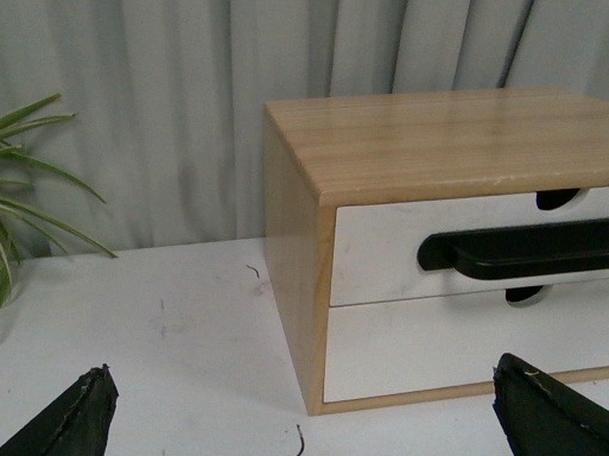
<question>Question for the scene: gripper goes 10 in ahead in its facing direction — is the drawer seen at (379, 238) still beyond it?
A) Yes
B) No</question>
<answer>B) No</answer>
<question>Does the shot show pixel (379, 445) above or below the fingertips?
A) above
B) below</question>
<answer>B) below</answer>
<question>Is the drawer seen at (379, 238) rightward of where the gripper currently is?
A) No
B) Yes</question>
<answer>B) Yes</answer>
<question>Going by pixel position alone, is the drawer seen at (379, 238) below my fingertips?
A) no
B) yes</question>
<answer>A) no</answer>
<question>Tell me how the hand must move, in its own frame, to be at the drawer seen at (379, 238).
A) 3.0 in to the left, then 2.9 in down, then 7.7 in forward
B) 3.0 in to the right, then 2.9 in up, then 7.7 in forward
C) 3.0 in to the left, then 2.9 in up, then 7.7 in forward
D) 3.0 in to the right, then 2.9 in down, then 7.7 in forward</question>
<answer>D) 3.0 in to the right, then 2.9 in down, then 7.7 in forward</answer>
